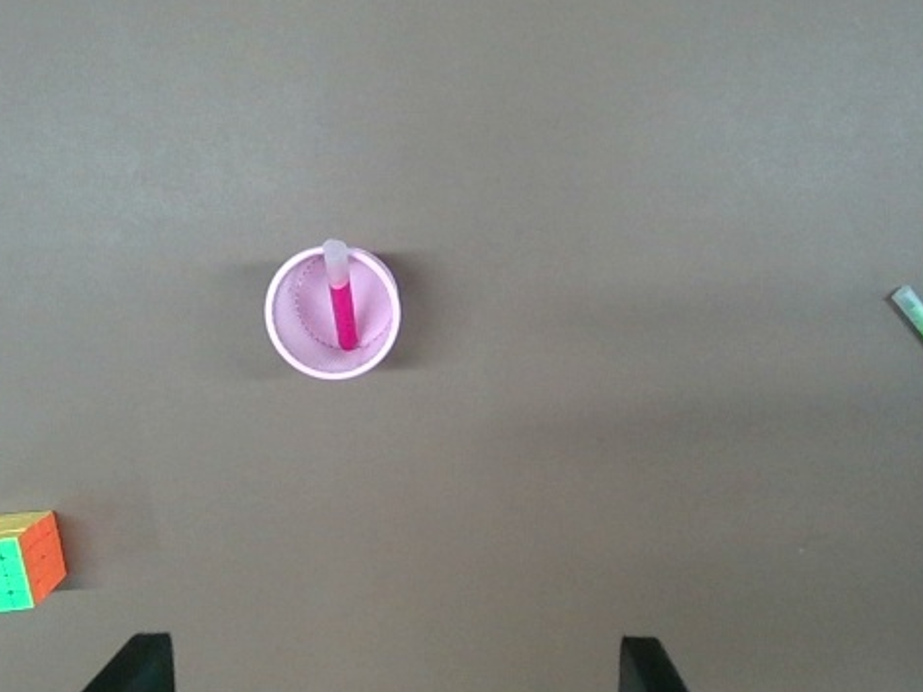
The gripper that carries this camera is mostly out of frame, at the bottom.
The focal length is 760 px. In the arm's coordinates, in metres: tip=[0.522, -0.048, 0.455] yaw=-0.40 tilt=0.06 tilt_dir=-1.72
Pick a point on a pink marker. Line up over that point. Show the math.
Pink marker: at (333, 249)
Spot straight below the gripper: (425, 390)
Error right in the image ≈ -0.054 m
Error up in the image ≈ 0.108 m
Image right, in the arm's axes = (cos(yaw), sin(yaw)) = (cos(-0.40), sin(-0.40)) = (0.921, -0.389)
Image up, in the arm's axes = (-sin(yaw), cos(yaw)) = (0.389, 0.921)
Move = error right × image right + error up × image up = -0.054 × (0.921, -0.389) + 0.108 × (0.389, 0.921) = (-0.008, 0.120) m
Target = tip + move = (0.522, -0.048) + (-0.008, 0.120) = (0.514, 0.072) m
Distance to move = √((-0.008)² + 0.120²) = 0.120 m
Lined up to begin with (within 0.02 m)? 0.120 ≥ 0.02, so no
